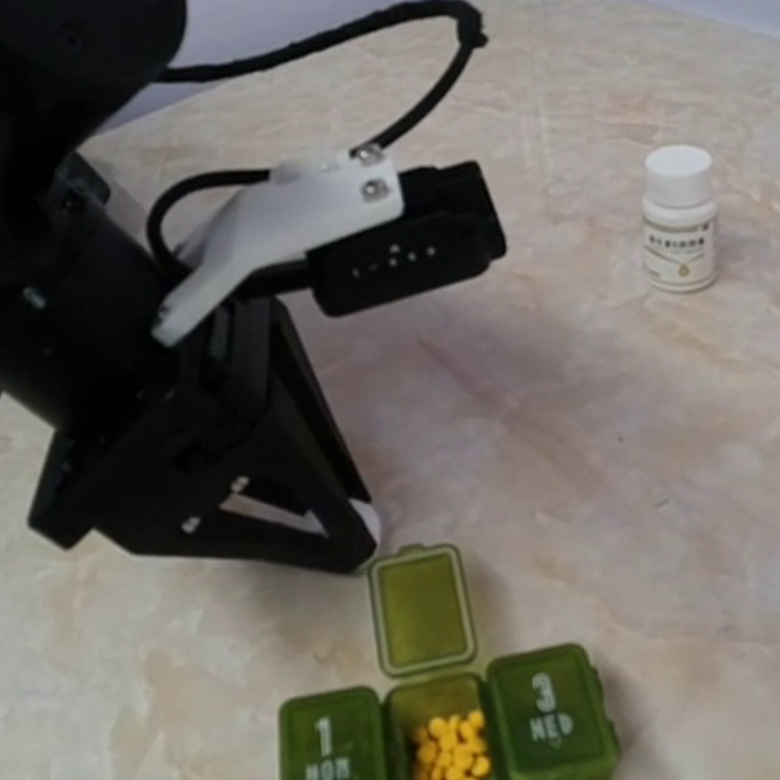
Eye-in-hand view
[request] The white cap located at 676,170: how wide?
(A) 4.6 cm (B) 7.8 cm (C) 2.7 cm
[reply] C
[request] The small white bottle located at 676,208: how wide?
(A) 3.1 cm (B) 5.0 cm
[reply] A
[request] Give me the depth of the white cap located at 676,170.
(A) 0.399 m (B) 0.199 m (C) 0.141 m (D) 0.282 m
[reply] A
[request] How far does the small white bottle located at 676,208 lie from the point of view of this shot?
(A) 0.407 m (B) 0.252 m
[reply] A
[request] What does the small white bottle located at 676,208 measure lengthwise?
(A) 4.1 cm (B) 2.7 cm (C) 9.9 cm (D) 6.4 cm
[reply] D
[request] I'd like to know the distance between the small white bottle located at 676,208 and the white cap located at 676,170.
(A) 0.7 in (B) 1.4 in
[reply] A
